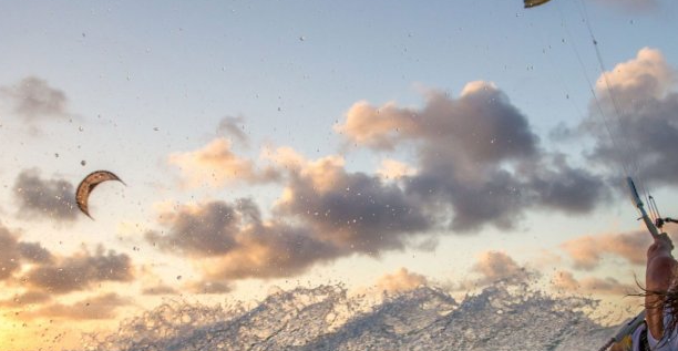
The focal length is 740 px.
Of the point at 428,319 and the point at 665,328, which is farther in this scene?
the point at 428,319

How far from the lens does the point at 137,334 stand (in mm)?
11583

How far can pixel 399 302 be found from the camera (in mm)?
11601

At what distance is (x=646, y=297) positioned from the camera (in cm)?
530

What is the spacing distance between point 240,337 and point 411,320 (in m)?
2.66

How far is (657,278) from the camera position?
537 cm

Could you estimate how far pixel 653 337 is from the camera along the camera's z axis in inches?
214

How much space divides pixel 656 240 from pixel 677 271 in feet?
4.01

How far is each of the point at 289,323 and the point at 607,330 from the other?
17.7 ft

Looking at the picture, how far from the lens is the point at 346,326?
11154 millimetres

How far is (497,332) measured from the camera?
11.7 metres

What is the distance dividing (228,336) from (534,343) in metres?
4.90

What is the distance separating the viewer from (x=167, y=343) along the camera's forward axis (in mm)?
11307

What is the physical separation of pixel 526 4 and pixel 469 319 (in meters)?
4.96

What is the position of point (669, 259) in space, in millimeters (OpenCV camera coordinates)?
(2480, 637, 5443)

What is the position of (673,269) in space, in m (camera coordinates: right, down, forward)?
(2.46, 0.70, 5.34)

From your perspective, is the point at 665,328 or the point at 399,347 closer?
the point at 665,328

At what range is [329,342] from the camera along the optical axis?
10.9m

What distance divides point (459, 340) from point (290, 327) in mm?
2673

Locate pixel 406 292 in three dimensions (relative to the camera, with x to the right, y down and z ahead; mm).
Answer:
(1085, 1908, 11785)
